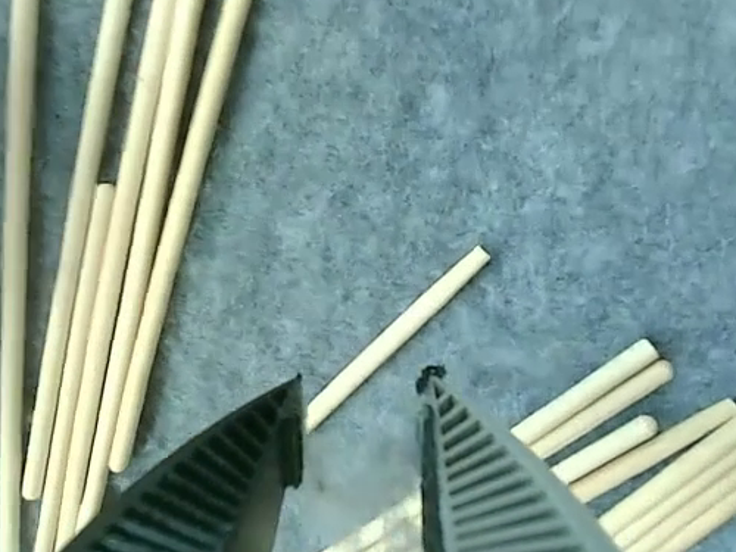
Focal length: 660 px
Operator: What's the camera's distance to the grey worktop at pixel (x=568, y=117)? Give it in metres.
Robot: The grey worktop at pixel (x=568, y=117) sits about 0.155 m away.
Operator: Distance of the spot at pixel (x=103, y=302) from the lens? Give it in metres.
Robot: Maybe 0.171 m.
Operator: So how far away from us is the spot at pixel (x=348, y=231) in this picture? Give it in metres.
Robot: Estimated at 0.166 m.
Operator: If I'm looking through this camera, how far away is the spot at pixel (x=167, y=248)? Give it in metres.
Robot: It's about 0.166 m away.
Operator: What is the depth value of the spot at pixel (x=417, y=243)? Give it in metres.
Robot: Maybe 0.164 m.
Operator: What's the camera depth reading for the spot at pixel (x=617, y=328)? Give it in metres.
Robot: It's 0.165 m away.
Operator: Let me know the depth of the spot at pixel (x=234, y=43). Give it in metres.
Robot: The camera is 0.155 m from the spot at pixel (x=234, y=43).
